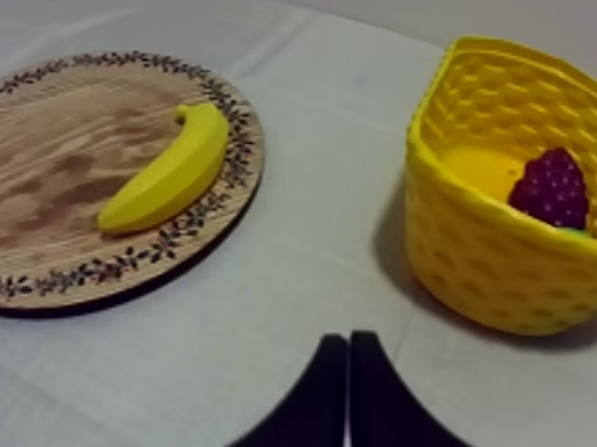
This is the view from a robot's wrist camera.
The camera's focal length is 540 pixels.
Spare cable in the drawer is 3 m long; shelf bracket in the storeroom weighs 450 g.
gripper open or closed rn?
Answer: The gripper is closed.
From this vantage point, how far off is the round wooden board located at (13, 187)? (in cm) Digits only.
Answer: 36.7
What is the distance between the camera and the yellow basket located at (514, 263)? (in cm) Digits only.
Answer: 26.7
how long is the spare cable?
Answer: The spare cable is 3 m long.
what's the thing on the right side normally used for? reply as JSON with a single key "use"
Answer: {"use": "holding or storing items"}
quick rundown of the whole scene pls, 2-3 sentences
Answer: A round wooden board with a dark leafy border sits on the left of a pale surface, with a yellow banana on it. On the right is a yellow basket with a dark purple, bumpy item inside. Dark gripper fingers show at the bottom edge.
